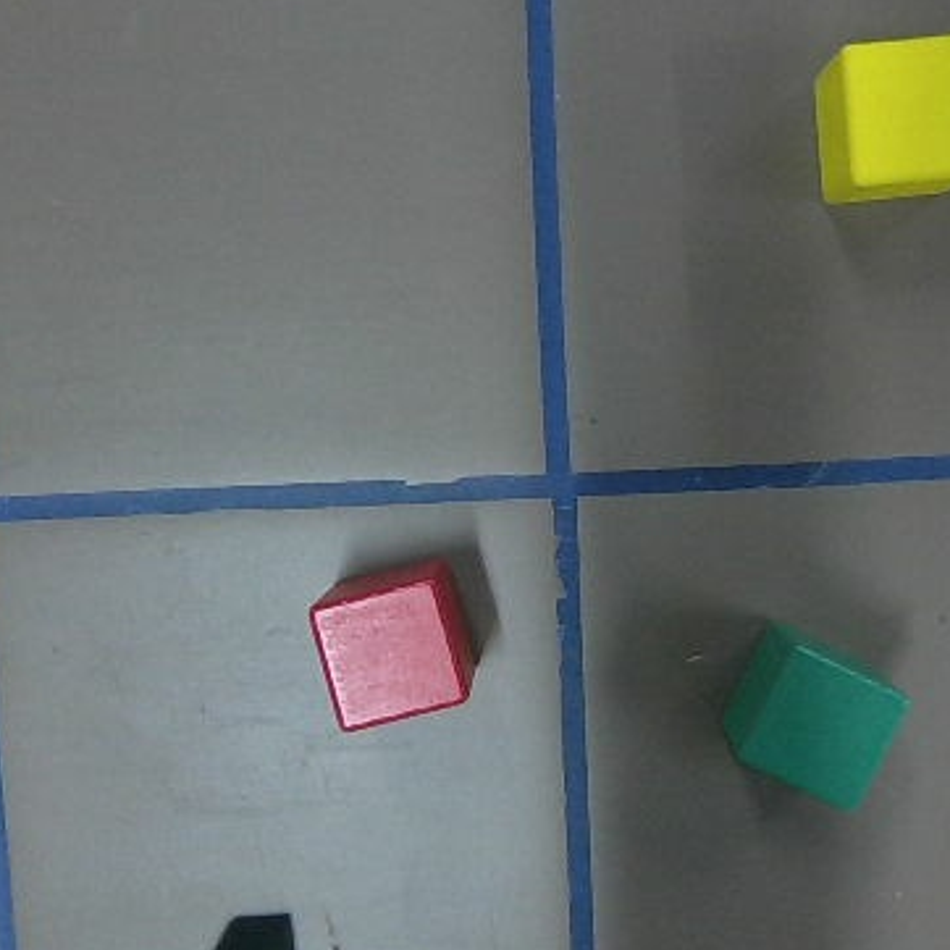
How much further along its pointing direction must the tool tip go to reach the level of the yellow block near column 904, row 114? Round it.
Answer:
11 inches more.
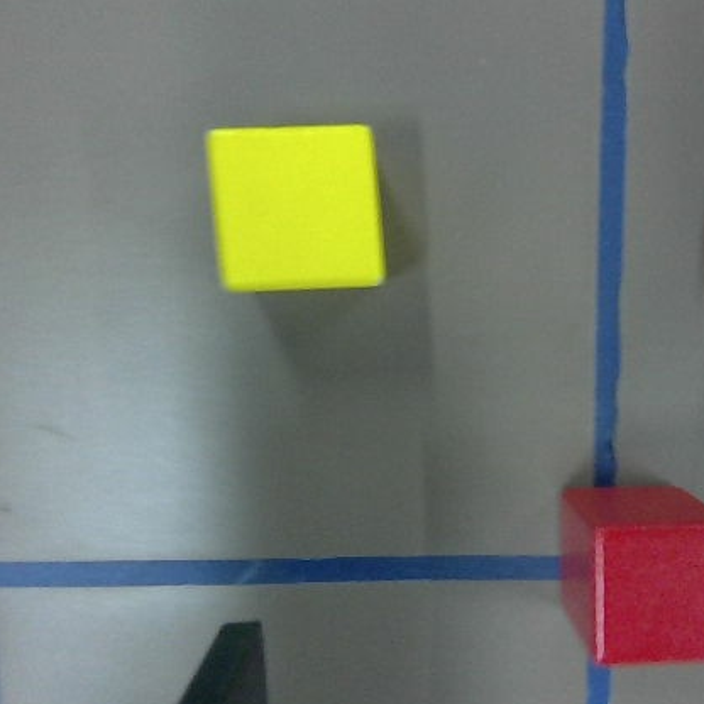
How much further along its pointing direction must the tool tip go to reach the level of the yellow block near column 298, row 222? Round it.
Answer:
3 inches more.
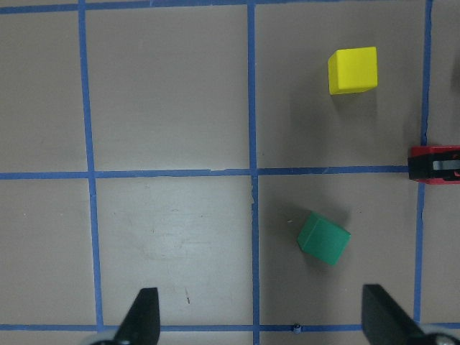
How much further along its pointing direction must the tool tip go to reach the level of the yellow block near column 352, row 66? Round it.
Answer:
11 inches more.
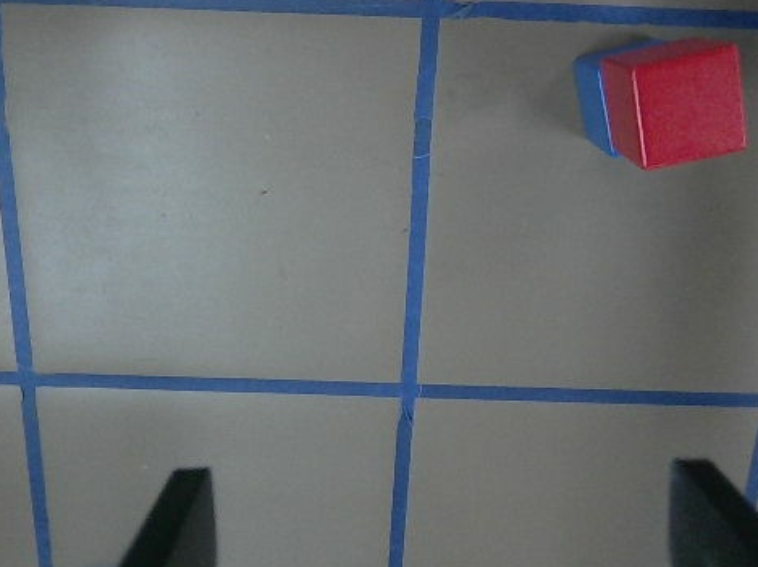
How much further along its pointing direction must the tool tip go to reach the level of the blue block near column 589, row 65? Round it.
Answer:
10 inches more.
